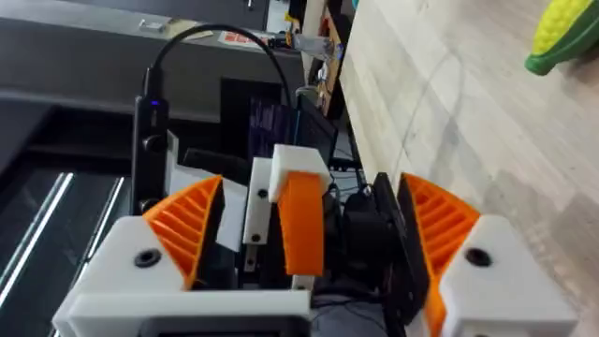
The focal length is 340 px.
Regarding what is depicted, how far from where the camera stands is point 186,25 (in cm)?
322.1

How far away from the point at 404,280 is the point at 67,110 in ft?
12.43

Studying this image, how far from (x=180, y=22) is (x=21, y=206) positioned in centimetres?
214.1

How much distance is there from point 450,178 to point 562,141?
0.409 feet

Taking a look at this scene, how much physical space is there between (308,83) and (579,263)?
190.8 centimetres

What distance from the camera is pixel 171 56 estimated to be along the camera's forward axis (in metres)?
3.04

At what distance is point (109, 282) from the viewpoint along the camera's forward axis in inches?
4.96

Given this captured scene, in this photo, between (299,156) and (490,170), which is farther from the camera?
(490,170)

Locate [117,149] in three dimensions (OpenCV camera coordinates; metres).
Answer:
(-1.684, -0.127, 3.098)

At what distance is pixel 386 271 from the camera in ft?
1.41

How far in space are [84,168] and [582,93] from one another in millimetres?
3587

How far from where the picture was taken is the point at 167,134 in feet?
1.07

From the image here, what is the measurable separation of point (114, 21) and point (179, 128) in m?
1.07

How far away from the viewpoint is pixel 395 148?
0.48 meters

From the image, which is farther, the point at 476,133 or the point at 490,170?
the point at 476,133

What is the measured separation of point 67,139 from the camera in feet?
10.11

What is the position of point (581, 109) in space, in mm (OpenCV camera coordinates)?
(167, -33, 205)

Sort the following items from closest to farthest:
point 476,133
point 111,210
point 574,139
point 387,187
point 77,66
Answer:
1. point 574,139
2. point 476,133
3. point 387,187
4. point 77,66
5. point 111,210

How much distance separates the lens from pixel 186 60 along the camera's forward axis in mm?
3067

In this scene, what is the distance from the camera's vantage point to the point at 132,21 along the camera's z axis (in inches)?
121.50

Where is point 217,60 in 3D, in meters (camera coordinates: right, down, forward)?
(-0.778, -0.932, 3.099)

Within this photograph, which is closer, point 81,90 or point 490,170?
point 490,170

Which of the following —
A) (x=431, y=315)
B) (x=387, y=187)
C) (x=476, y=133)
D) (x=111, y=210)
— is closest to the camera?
(x=431, y=315)
